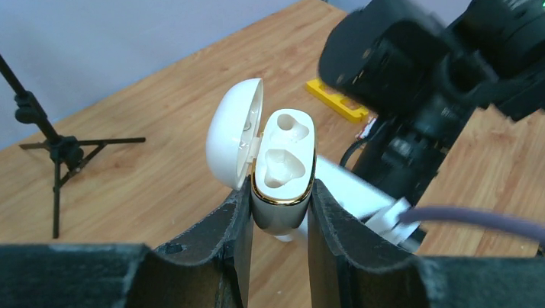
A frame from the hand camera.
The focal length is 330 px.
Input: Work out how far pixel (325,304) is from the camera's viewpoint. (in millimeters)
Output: Estimated at 82 mm.
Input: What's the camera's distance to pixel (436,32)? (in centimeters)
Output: 18.5 cm.
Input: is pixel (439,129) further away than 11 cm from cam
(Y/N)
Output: Y
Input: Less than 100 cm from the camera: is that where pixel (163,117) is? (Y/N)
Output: Y
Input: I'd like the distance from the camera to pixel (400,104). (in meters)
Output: It's about 0.211 m away.
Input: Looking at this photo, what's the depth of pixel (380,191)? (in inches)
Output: That's 9.2 in.
